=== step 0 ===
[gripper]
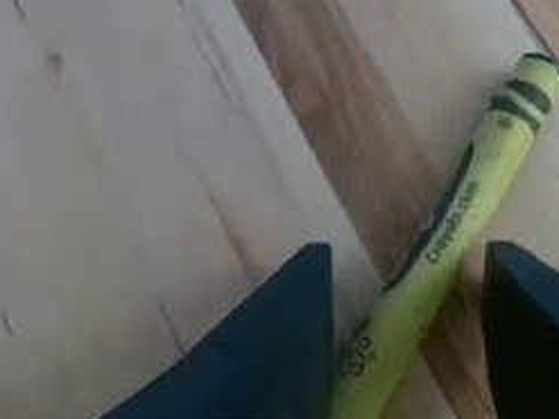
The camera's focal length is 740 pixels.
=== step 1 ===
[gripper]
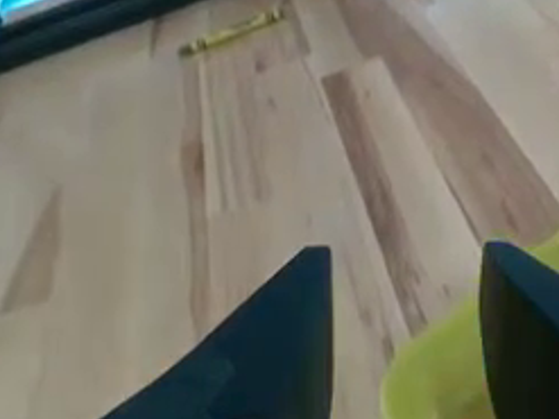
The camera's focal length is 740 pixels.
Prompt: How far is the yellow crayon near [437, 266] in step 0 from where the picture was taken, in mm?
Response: Somewhere near 96 mm.

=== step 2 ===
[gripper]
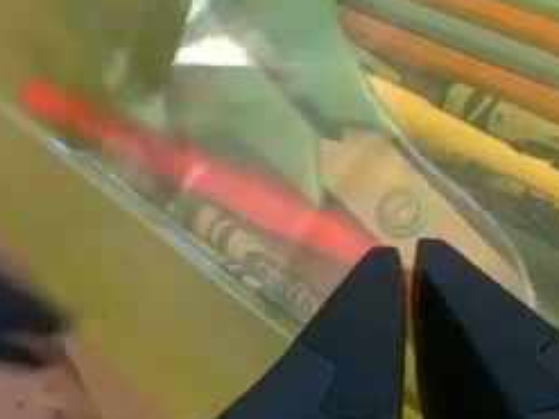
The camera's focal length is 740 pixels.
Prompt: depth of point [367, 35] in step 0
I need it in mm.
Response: 106 mm or so.

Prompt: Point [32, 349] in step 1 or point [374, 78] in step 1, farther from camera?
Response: Point [374, 78] in step 1 is the farther one.

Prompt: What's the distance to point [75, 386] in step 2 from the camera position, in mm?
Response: Depth: 170 mm.

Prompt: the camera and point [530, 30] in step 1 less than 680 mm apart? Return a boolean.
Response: True

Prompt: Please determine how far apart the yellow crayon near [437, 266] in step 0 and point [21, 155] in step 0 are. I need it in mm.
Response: That's roughly 57 mm.

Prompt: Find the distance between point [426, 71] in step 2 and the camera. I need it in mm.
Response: The depth is 163 mm.

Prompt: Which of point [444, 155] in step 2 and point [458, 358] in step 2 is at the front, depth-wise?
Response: Pretty sure it's point [458, 358] in step 2.

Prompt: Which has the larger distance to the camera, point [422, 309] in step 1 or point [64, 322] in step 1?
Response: I'd go with point [64, 322] in step 1.

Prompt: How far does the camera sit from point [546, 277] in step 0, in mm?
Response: That's 88 mm.

